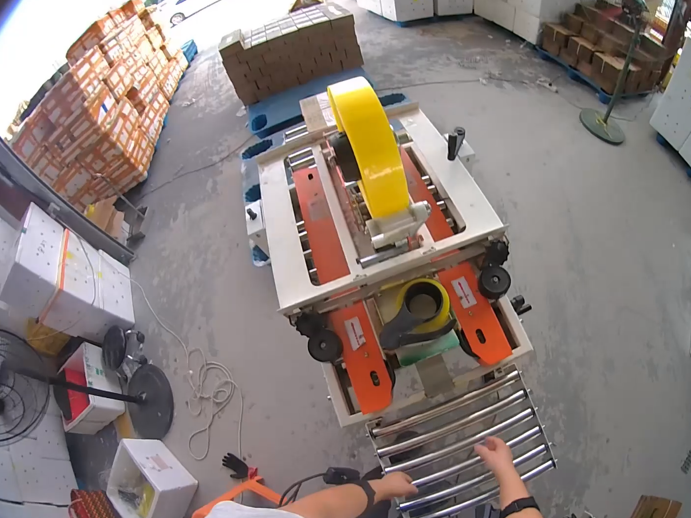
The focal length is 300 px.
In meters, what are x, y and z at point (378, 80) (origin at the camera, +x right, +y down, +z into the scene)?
(0.221, -1.483, 2.182)

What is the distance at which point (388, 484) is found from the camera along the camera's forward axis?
44.1 cm

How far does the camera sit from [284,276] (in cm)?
67.8

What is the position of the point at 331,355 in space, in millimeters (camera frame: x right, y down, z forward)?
(-35, 217, 661)

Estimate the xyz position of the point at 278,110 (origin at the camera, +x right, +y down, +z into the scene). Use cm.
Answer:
(-53.9, -112.4, 207.9)

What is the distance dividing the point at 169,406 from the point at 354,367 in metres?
1.351

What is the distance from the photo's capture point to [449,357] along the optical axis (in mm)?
1192

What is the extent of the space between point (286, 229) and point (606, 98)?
9.637ft

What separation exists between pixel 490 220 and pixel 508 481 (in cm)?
55.3

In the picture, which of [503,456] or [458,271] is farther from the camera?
[458,271]

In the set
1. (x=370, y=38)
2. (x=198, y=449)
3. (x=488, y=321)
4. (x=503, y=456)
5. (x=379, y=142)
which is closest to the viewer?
(x=379, y=142)

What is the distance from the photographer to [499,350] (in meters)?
0.588

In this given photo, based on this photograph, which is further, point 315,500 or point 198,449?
point 198,449

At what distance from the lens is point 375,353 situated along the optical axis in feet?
2.159

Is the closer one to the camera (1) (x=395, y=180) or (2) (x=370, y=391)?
(1) (x=395, y=180)

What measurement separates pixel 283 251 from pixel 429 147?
0.459 metres

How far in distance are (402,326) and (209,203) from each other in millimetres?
1748

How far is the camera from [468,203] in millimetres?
653

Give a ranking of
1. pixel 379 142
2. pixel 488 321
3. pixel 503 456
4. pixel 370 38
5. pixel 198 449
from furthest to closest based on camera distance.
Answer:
pixel 370 38 → pixel 198 449 → pixel 488 321 → pixel 503 456 → pixel 379 142

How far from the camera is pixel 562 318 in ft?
3.584

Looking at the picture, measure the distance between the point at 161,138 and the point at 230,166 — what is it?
1263 mm

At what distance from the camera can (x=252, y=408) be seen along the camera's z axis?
4.126 ft

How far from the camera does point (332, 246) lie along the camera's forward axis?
816 millimetres
